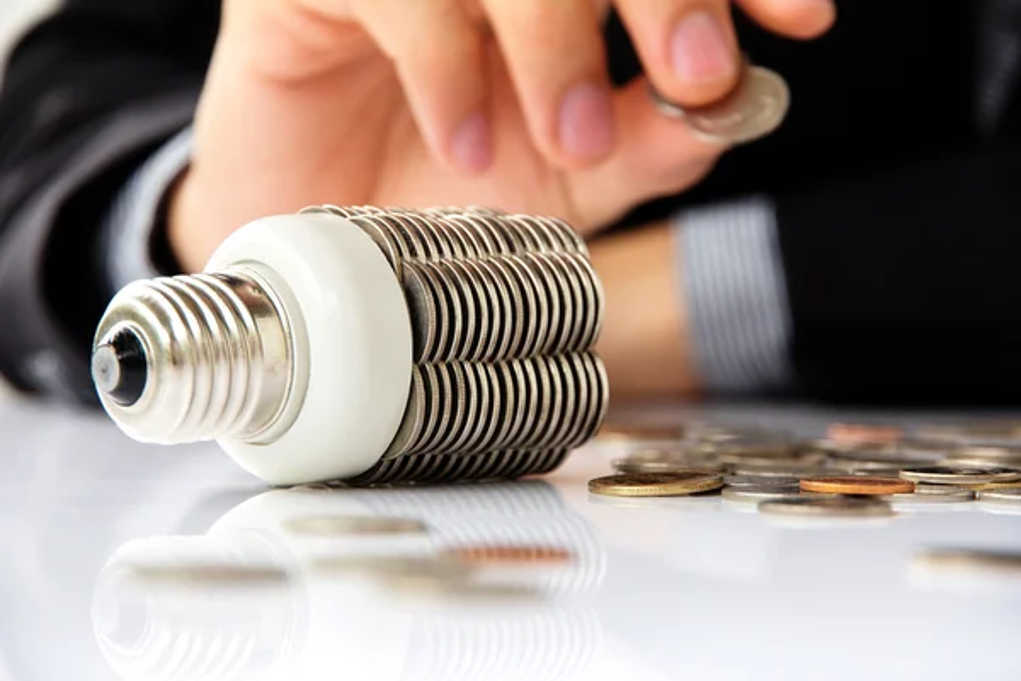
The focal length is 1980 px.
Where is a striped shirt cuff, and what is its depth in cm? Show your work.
Position in the image: (735, 297)
Edges: (722, 205), (749, 392)
Apparent span = sqrt((749 - 722)**2 + (392 - 205)**2) = 189 px
Real span ~ 5.7 cm
Depth = focal length * real span / apparent span = 1980 * 5.7 / 189 = 59.7 cm
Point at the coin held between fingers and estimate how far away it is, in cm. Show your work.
Position in the image: (735, 109)
Edges: (664, 114), (788, 99)
Apparent span = sqrt((788 - 664)**2 + (114 - 99)**2) = 125 px
Real span ~ 2.7 cm
Depth = focal length * real span / apparent span = 1980 * 2.7 / 125 = 42.8 cm
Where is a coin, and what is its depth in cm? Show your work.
Position in the image: (354, 525)
Edges: (285, 525), (427, 528)
Apparent span = sqrt((427 - 285)**2 + (528 - 525)**2) = 142 px
Real span ~ 2.1 cm
Depth = focal length * real span / apparent span = 1980 * 2.1 / 142 = 29.3 cm
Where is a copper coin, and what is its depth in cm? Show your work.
Position in the image: (509, 555)
Edges: (444, 554), (572, 555)
Apparent span = sqrt((572 - 444)**2 + (555 - 554)**2) = 128 px
Real span ~ 1.8 cm
Depth = focal length * real span / apparent span = 1980 * 1.8 / 128 = 27.8 cm
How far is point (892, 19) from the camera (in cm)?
73.3
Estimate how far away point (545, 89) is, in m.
0.407
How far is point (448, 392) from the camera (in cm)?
31.3
